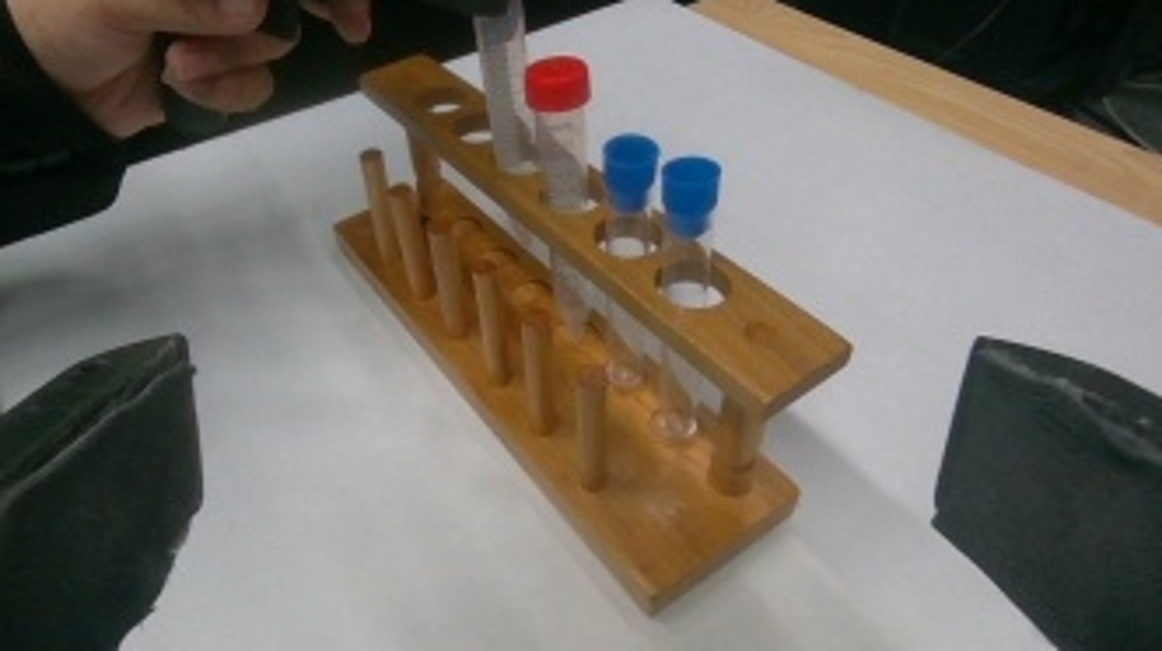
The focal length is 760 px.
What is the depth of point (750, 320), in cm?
21.9
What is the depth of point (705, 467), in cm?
26.7
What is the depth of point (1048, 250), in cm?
35.4
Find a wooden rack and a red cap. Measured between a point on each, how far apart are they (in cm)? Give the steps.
Wooden rack: pixel (666, 505), depth ≈ 25.8 cm
Red cap: pixel (558, 92), depth ≈ 23.7 cm
Difference across the image ≈ 13.9 cm
Depth difference = 25.8 − 23.7 = 2.1 cm
Straight-line distance = √(difference across the image² + depth difference²) = √(13.9² + 2.1²) = 14.1 cm
